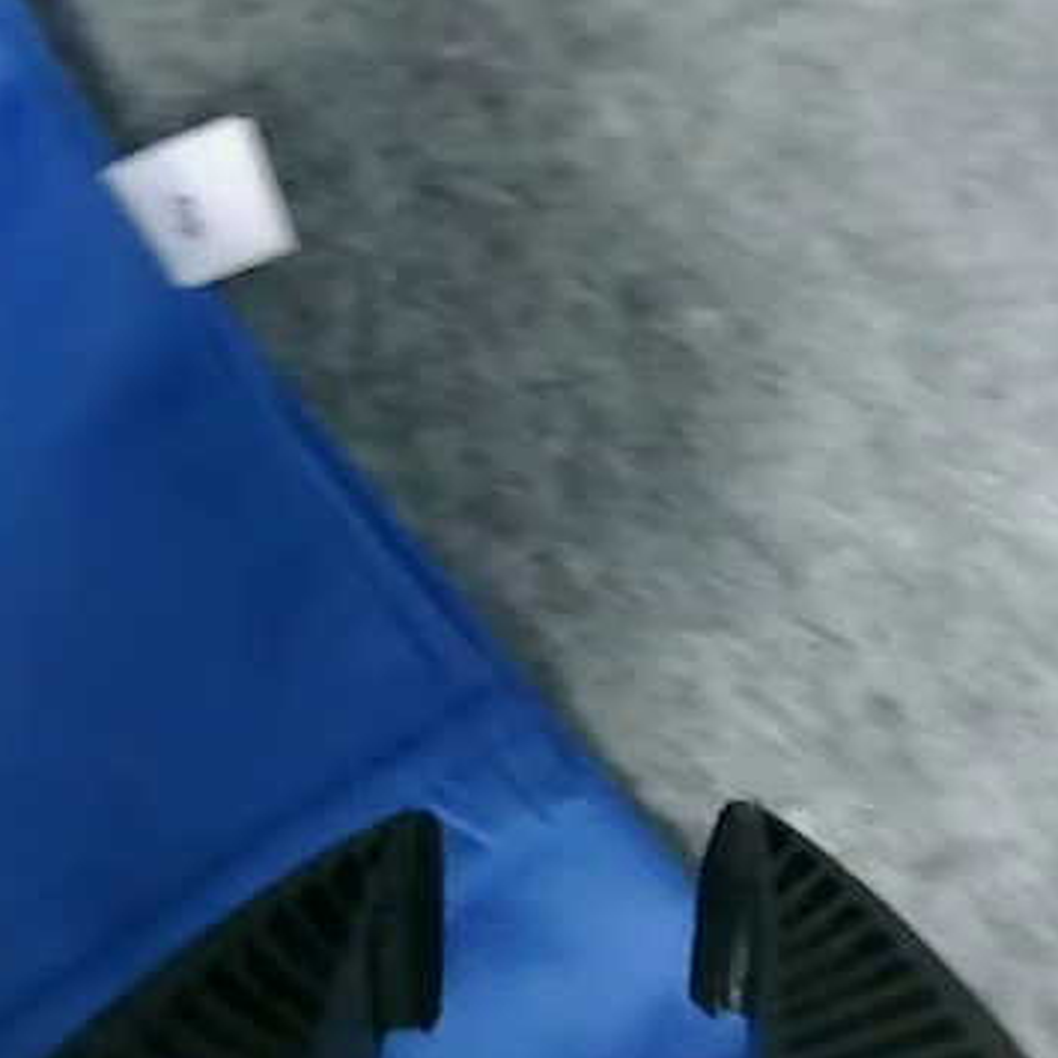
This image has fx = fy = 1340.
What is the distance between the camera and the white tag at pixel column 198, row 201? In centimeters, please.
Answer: 16.0 centimeters
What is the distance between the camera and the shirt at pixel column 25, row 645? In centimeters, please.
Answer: 15.4 centimeters
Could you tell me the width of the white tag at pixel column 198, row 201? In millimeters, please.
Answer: 17 millimeters
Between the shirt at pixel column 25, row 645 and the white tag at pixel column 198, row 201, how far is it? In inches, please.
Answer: 2.2 inches
